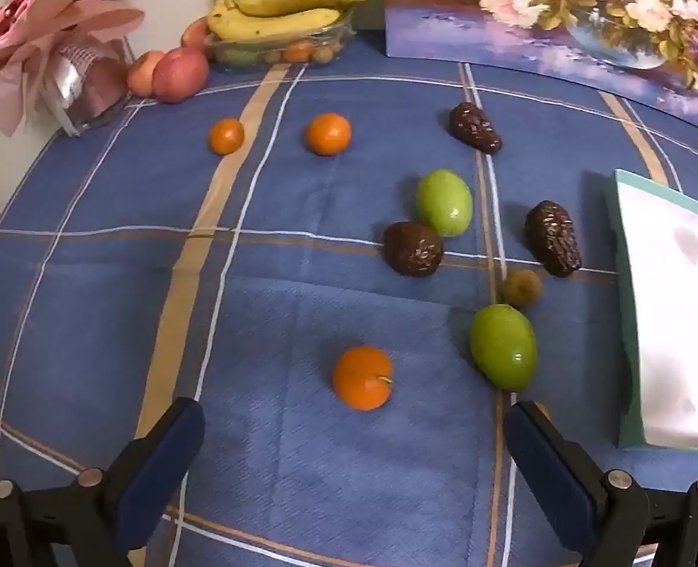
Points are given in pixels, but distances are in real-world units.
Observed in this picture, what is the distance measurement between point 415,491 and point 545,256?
0.592 feet

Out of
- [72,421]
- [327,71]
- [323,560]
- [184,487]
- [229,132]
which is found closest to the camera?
[323,560]

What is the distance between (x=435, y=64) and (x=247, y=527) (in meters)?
0.486

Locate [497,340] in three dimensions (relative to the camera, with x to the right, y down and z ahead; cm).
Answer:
(8.2, 3.1, 18.7)

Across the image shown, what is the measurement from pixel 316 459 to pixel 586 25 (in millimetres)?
538

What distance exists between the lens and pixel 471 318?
8.87 inches

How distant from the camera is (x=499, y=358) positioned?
0.607ft

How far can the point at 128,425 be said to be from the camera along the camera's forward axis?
20.5 centimetres

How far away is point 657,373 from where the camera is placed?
18.7 centimetres

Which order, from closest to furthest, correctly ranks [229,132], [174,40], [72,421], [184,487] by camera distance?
[184,487]
[72,421]
[229,132]
[174,40]

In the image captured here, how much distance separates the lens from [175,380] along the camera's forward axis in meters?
0.219

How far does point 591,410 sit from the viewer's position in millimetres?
187

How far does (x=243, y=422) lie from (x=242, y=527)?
67 mm

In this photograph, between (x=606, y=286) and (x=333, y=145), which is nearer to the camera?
(x=606, y=286)

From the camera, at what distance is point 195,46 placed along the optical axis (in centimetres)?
38.6

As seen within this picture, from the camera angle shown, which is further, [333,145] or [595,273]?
[333,145]

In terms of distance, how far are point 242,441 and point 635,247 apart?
1.102ft

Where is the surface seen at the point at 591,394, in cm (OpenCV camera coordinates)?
(16.0, 7.2, 19.3)

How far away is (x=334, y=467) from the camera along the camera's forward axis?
0.189 meters

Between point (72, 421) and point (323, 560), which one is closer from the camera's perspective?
point (323, 560)

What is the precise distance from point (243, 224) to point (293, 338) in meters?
0.106

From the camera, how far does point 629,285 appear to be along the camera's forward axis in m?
0.200

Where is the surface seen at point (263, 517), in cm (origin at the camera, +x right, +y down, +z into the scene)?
(-5.0, 13.6, 17.5)
